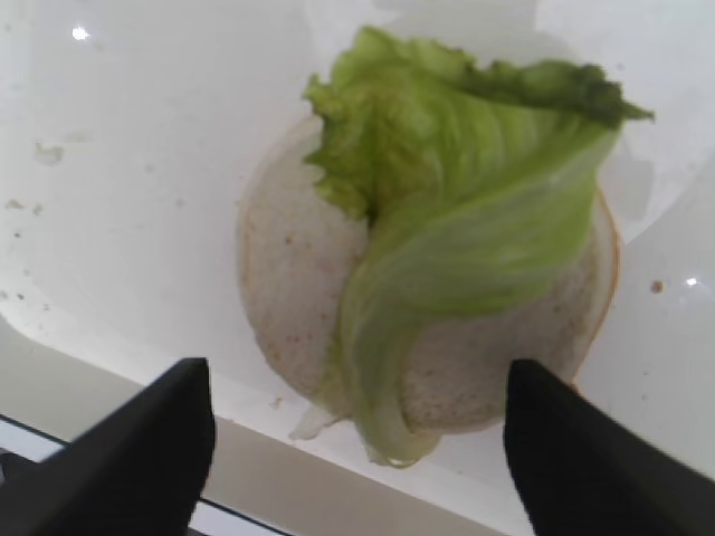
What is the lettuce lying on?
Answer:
It is lying on a pale, round, flat piece of food.
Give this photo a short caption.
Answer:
Food being assembled on a white surface
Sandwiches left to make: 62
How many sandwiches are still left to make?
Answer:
62 sandwiches
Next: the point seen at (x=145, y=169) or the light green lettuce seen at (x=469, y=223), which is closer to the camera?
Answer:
The light green lettuce is closer.
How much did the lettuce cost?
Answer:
The photo can't show what the lettuce cost.
